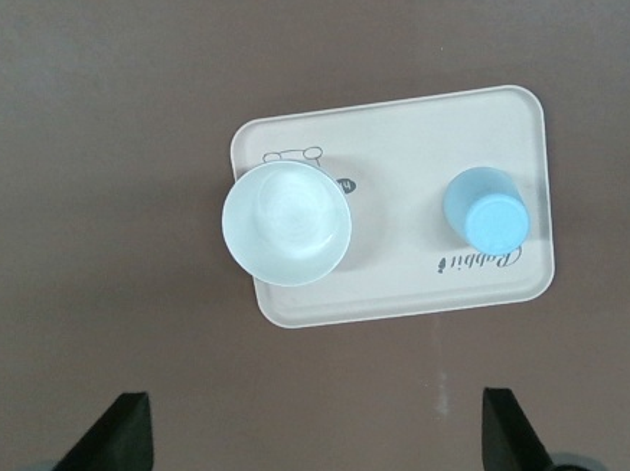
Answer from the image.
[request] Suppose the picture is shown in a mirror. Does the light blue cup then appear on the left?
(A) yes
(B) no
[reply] (A)
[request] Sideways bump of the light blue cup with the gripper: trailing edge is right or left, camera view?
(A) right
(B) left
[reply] (B)
